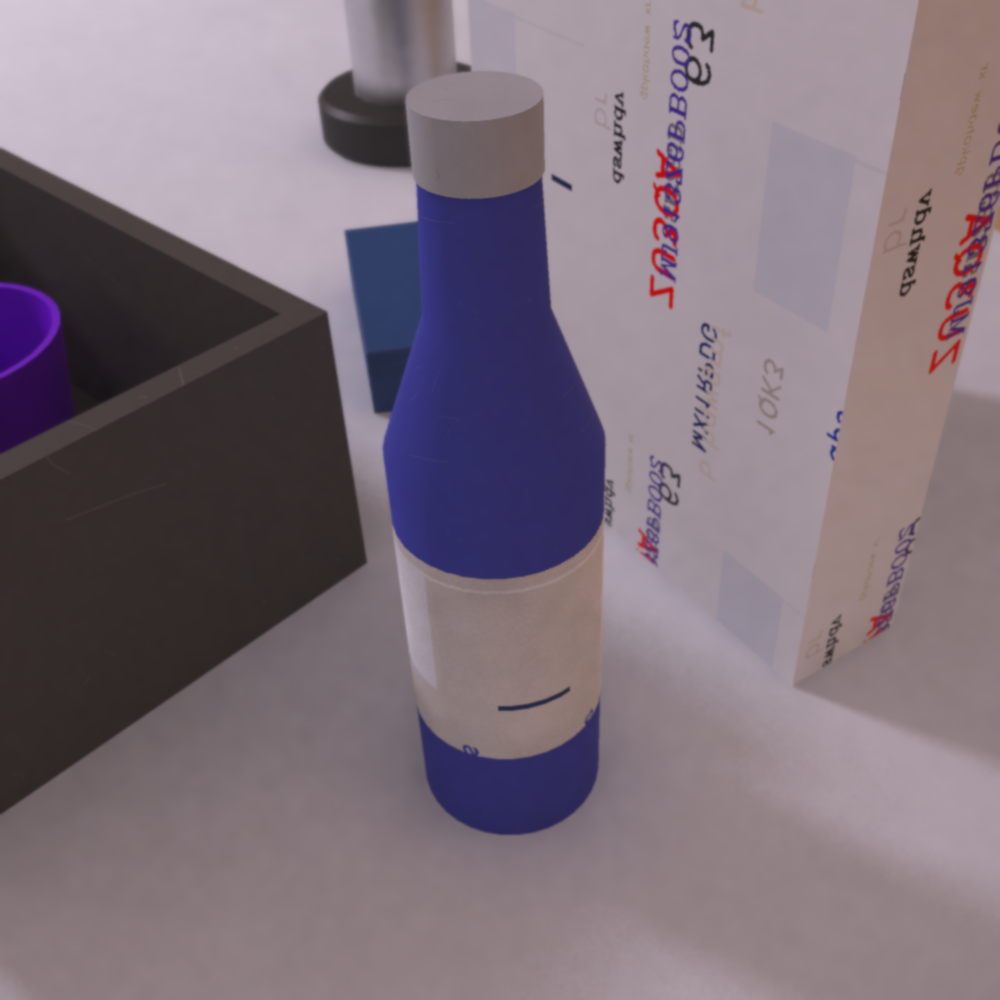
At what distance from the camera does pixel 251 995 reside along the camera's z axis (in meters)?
0.331

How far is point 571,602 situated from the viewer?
0.311 metres

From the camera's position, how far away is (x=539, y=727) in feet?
1.104

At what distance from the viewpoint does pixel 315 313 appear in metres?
0.396

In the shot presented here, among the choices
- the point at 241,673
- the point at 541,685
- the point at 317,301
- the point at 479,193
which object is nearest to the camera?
the point at 479,193

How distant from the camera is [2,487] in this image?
33.1cm

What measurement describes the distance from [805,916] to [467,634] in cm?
13.9

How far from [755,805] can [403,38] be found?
0.576m

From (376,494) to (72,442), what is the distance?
18.2cm

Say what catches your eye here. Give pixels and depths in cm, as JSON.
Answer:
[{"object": "bottle", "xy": [495, 475], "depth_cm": 27.8}]

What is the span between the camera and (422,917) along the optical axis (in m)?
0.348

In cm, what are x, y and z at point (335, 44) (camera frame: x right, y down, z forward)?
(-14.5, -40.2, 99.7)

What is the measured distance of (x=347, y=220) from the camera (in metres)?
0.725

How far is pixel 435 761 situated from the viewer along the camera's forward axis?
1.192 ft

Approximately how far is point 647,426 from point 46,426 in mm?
241

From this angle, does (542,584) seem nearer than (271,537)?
Yes

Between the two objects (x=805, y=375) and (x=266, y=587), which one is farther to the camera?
(x=266, y=587)

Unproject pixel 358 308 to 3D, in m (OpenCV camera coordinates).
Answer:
(-0.071, -0.096, 0.568)
